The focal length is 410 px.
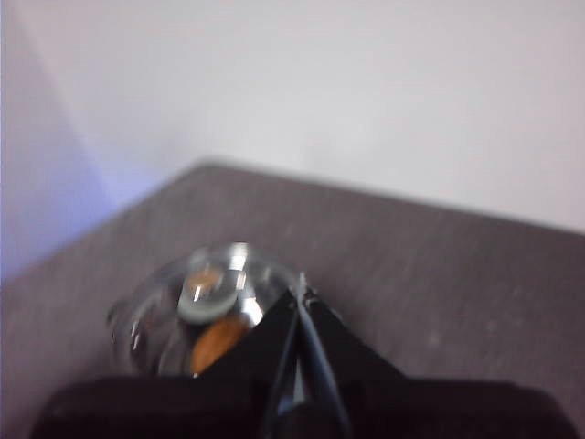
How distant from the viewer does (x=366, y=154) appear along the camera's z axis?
34.95 inches

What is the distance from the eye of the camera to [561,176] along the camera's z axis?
69.8 cm

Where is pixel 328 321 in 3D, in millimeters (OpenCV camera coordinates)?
(7, 26, 105)

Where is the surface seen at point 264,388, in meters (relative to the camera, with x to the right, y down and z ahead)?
(-0.006, 0.029, 0.071)

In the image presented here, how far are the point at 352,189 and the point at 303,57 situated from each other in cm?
30.2

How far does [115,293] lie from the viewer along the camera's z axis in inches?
29.55

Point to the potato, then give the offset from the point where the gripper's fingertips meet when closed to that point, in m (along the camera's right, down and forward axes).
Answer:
(218, 341), offset (-0.100, 0.125, 0.370)

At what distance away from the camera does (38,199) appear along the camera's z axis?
1.360 meters

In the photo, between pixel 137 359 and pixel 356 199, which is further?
pixel 356 199

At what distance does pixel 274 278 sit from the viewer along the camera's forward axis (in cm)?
55.4

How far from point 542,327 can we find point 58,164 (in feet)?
4.633

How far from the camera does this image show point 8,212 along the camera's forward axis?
131.2cm

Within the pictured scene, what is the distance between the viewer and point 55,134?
1316 mm

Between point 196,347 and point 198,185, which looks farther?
point 198,185

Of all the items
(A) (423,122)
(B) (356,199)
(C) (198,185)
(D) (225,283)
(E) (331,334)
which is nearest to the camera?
(E) (331,334)

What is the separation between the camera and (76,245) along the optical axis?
886 mm

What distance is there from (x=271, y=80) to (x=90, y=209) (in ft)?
3.106

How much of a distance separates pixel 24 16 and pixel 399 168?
3.870ft
